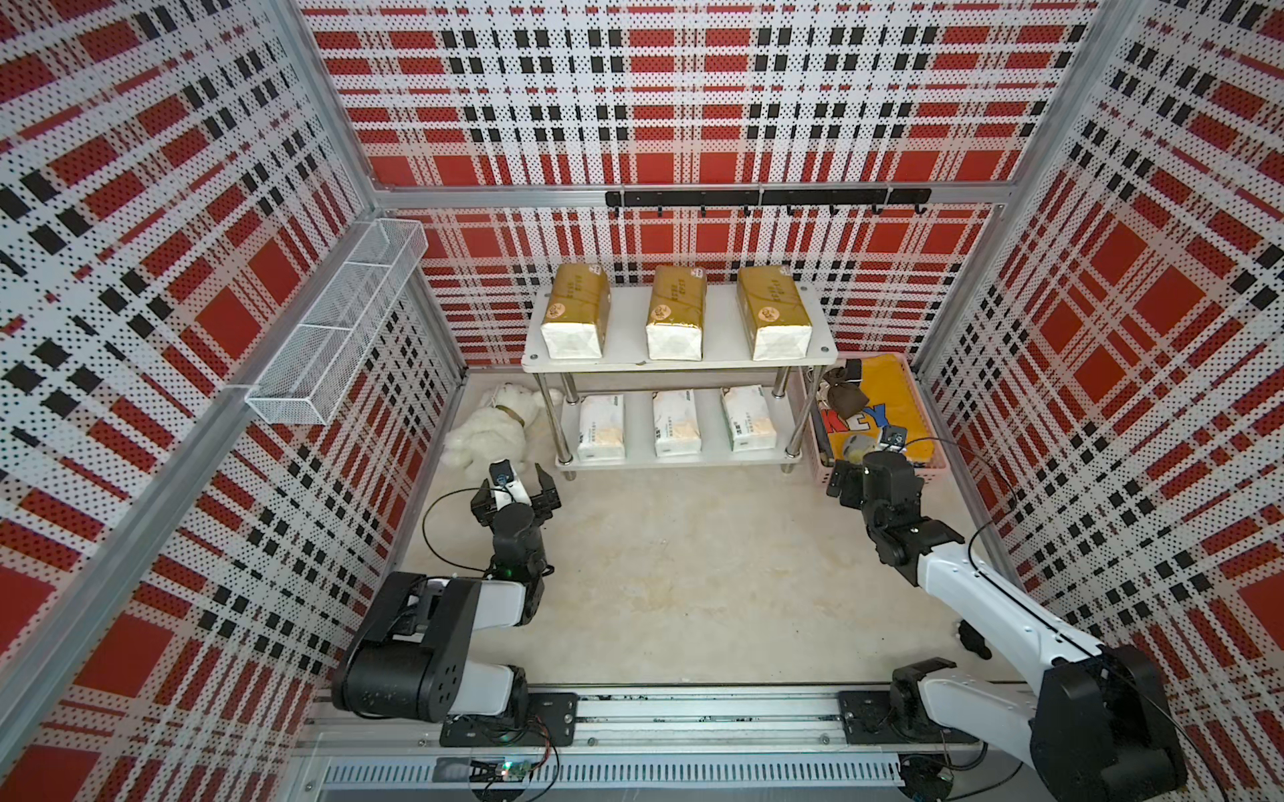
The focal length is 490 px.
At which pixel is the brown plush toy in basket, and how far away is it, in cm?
(846, 398), 104.4 cm
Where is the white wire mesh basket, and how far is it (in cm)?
(319, 356), 72.9 cm
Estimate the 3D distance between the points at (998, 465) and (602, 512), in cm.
81.5
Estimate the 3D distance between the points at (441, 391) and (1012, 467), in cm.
128.1
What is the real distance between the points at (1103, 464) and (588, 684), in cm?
88.2
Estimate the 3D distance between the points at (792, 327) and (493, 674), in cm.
61.5
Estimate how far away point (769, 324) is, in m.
0.711
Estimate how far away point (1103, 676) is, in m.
0.441
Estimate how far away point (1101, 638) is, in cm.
76.7
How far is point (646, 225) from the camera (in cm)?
99.2
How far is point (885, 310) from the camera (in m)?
1.162
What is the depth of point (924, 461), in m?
0.999
